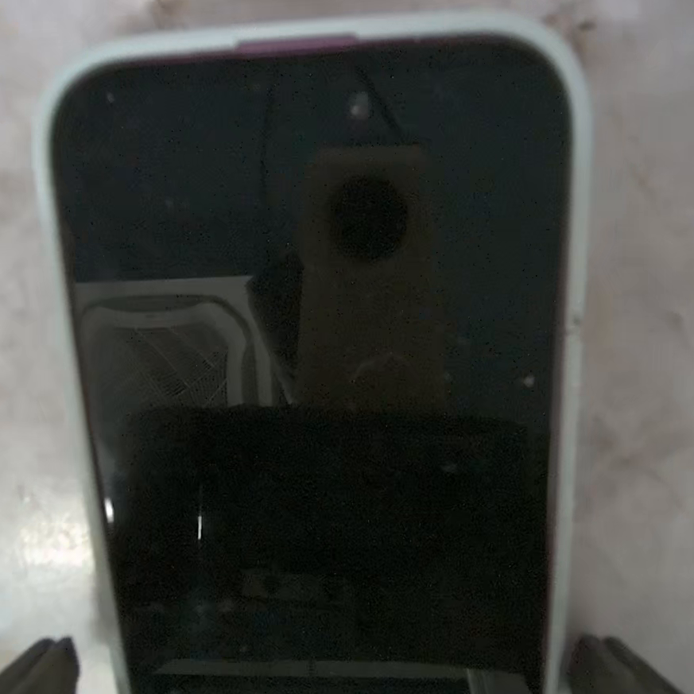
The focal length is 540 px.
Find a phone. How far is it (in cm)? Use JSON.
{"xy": [313, 193], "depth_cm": 7.3}
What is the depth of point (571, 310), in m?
0.07
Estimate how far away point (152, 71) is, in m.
0.07
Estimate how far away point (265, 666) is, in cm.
9.0
